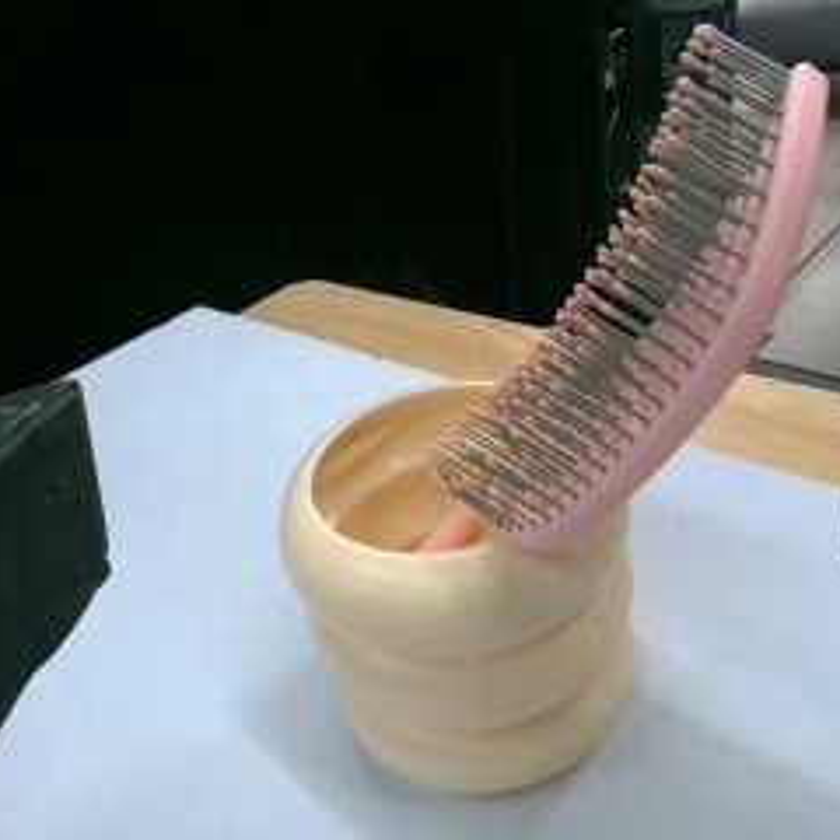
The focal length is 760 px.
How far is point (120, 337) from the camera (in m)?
1.24
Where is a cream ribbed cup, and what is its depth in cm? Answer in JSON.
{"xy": [470, 638], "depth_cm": 19.5}
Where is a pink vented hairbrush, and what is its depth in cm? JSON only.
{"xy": [568, 432], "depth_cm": 15.7}
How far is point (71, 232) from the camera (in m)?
1.13
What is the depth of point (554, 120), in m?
1.33
